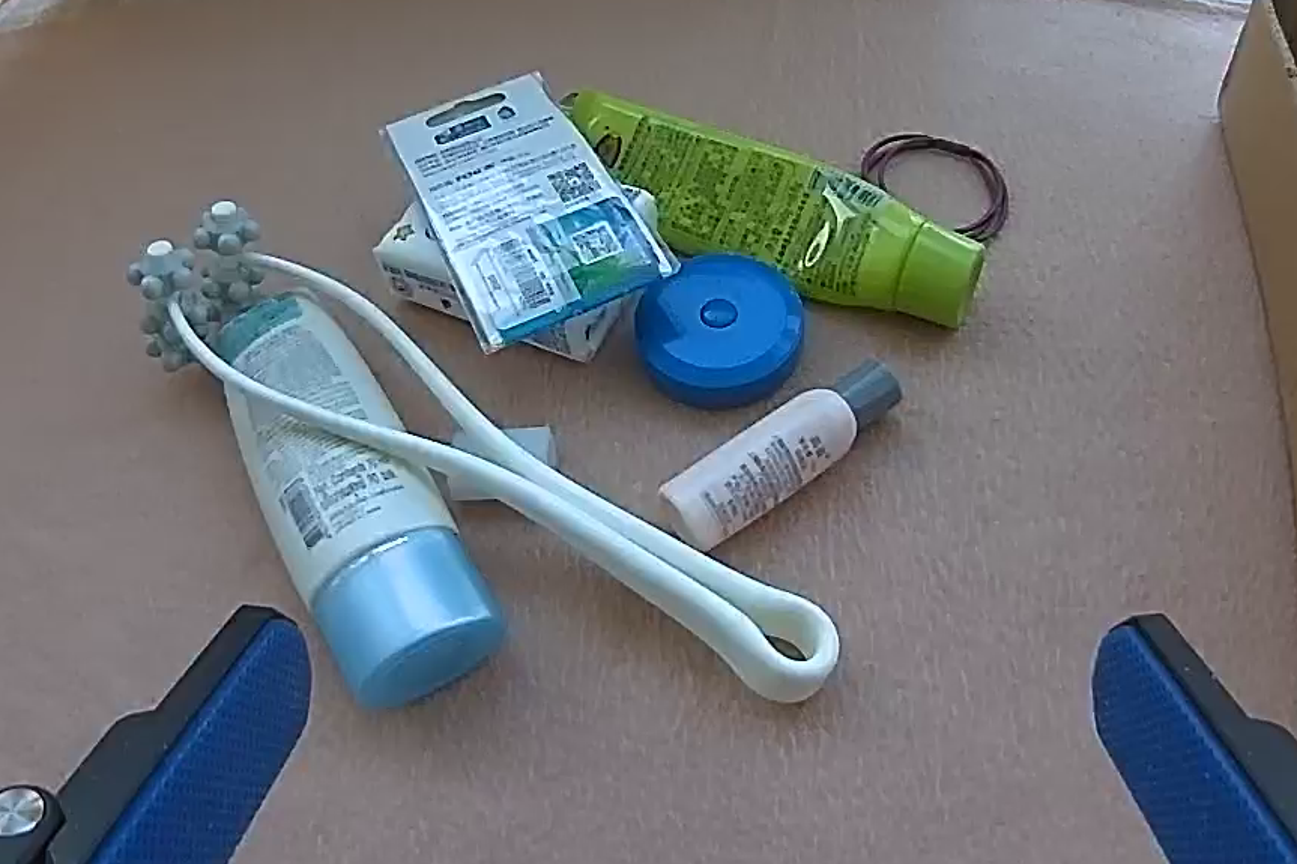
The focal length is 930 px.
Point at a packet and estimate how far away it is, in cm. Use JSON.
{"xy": [529, 224], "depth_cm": 26.6}
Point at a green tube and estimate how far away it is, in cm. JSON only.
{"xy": [785, 209], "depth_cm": 28.9}
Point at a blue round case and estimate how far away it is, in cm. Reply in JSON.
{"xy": [720, 332], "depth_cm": 26.5}
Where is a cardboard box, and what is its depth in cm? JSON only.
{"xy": [1281, 269], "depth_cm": 25.8}
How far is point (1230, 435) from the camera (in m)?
0.248
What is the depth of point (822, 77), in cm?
35.3
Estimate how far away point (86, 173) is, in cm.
36.0
